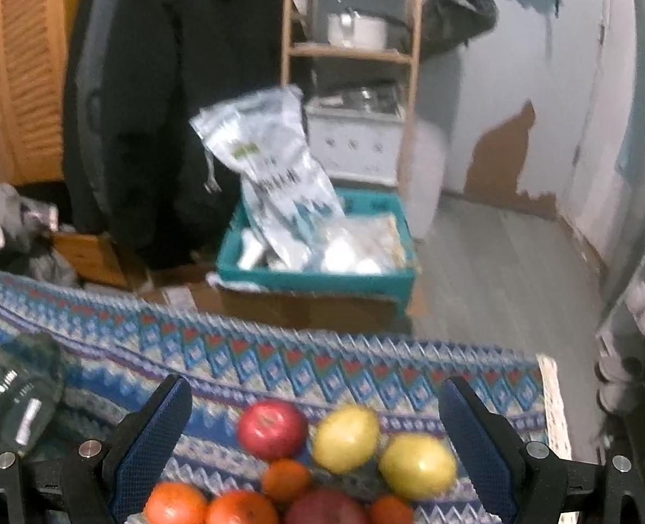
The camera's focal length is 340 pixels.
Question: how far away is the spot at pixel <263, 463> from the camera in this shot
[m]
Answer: 0.307 m

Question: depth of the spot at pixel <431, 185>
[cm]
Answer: 111.0 cm

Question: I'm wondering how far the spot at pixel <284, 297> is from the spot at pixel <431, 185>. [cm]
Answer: 76.0 cm

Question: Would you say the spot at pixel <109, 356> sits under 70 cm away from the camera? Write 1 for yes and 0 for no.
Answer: 1

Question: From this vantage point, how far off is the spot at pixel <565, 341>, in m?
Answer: 0.880 m

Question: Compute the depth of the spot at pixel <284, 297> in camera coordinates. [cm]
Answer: 59.3 cm

